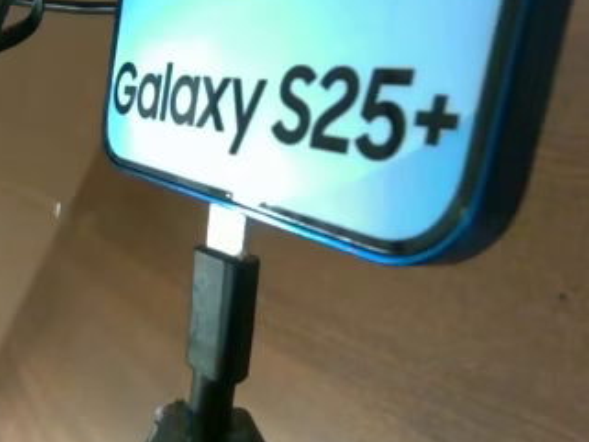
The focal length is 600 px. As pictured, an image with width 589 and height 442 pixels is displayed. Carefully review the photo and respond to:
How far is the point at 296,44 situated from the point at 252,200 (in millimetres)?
19

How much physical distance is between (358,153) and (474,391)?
33.2 cm

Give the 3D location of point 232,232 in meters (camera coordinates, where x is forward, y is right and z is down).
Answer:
(0.084, -0.009, 0.002)

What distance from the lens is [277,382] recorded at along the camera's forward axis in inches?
18.20

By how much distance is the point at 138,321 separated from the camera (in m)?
0.617

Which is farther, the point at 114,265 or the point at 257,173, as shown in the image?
the point at 114,265

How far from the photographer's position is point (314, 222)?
0.068 meters

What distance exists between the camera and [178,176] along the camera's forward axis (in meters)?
0.085

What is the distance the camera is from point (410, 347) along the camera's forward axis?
0.402 metres

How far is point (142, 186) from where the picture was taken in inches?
28.58

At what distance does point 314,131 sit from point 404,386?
0.351 m

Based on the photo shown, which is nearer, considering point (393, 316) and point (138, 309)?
point (393, 316)

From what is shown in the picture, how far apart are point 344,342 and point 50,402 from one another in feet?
1.377

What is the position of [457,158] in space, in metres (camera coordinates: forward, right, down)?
(0.057, 0.015, -0.006)

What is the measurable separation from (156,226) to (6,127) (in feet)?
0.959

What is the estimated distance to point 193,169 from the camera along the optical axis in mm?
83

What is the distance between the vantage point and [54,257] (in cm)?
82.1

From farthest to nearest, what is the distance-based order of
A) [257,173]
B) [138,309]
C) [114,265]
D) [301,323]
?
[114,265] > [138,309] > [301,323] > [257,173]

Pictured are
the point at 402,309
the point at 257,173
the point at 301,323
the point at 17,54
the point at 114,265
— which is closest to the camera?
the point at 257,173

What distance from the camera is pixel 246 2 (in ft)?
0.250

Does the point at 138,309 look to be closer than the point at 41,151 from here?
Yes

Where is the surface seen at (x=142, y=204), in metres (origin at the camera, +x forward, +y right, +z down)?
(0.709, -0.186, -0.020)

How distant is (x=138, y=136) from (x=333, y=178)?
0.133ft
